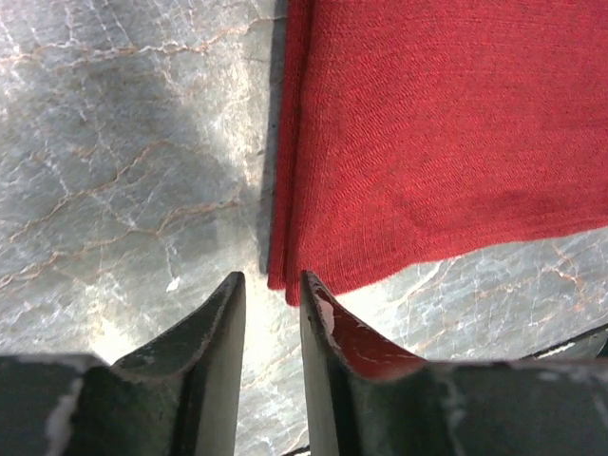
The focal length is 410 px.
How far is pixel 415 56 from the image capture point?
0.144 meters

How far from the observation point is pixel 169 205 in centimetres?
13.9

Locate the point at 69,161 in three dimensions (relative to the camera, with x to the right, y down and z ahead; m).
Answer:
(-0.070, -0.020, 0.118)

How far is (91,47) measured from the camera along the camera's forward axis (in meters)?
0.106

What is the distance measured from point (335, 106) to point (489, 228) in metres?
0.119

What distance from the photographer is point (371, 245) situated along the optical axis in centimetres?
17.6

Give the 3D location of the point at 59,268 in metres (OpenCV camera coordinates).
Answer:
(-0.083, 0.014, 0.134)

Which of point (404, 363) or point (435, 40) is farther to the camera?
point (435, 40)

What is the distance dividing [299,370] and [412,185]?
116 mm

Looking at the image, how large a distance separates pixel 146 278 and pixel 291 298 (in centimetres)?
6.1

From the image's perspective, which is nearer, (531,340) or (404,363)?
(404,363)

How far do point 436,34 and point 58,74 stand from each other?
12.0 centimetres

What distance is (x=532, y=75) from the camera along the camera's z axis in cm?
17.4

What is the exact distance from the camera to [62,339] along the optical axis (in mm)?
149

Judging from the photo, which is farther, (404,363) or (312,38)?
(312,38)

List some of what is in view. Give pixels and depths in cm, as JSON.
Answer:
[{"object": "napkin", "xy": [475, 134], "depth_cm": 17.7}]

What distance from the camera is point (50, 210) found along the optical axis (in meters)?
0.123

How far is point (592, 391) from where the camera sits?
33 mm
